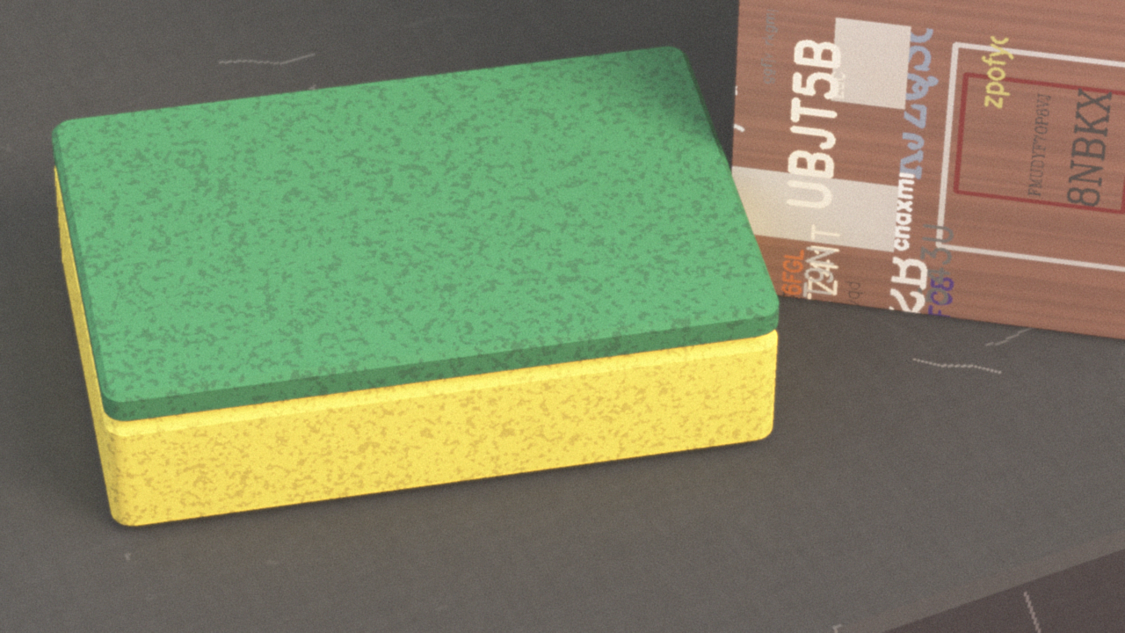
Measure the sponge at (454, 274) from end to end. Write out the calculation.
True size: about 10.7 cm
Edges: (76, 326), (753, 233)
Size in the image = sqrt((753 - 76)^2 + (326 - 233)^2) = 683 px
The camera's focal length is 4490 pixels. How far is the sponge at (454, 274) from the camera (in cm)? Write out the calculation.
Depth = focal length * true size / size in the image = 4490 * 10.7 / 683 = 70.3 cm
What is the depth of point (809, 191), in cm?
71.8
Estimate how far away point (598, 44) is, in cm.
78.4
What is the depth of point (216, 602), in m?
0.680
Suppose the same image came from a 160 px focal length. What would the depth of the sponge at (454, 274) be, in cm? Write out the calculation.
Depth = focal length * true size / size in the image = 160 * 10.7 / 683 = 2.5 cm
